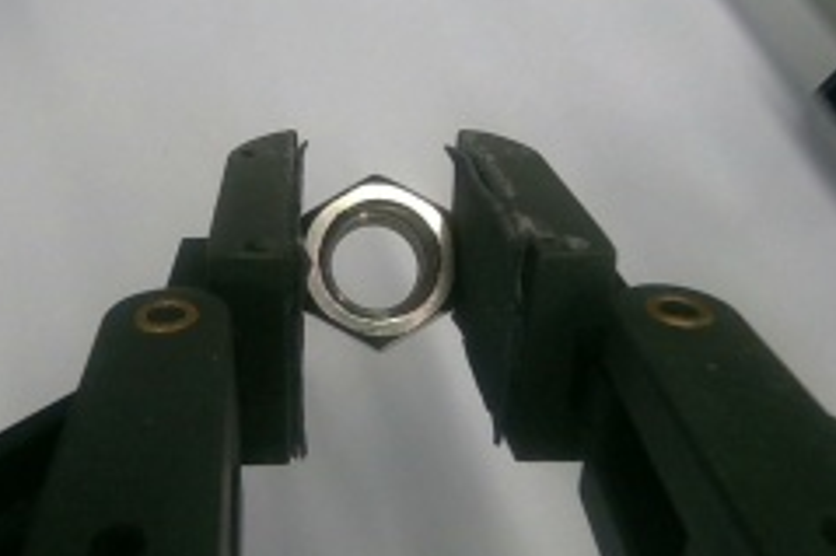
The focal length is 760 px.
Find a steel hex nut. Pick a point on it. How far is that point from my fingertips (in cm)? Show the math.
Where the fingertips would meet: at (384, 264), depth ≈ 11.2 cm
Steel hex nut: at (372, 204), depth ≈ 9.0 cm
Ahead = object depth - fingertip depth = 9.0 - 11.2 = -2.2 cm
Right of the fingertips ≈ -0.3 cm
Down from the fingertips ≈ -0.8 cm
Straight-line distance = √(ahead² + right² + down²) = √((-2.2)² + (-0.3)² + (-0.8)²) = 2.4 cm
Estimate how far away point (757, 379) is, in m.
0.064
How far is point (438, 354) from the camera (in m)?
0.148
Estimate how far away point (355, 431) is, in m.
0.146
